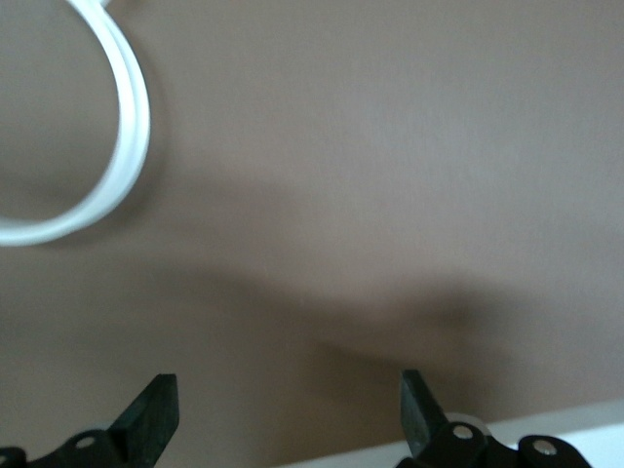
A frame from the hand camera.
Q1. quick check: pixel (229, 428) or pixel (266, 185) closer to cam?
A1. Pixel (266, 185)

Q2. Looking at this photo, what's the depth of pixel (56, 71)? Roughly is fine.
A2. ~9 inches

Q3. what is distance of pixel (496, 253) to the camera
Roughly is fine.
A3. ~10 inches

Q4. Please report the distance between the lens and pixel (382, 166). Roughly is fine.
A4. ~10 inches

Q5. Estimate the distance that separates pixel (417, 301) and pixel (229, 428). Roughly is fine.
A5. ~7 inches

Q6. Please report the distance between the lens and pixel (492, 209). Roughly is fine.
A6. ~10 inches

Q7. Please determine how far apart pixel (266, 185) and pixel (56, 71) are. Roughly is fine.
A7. ~6 inches

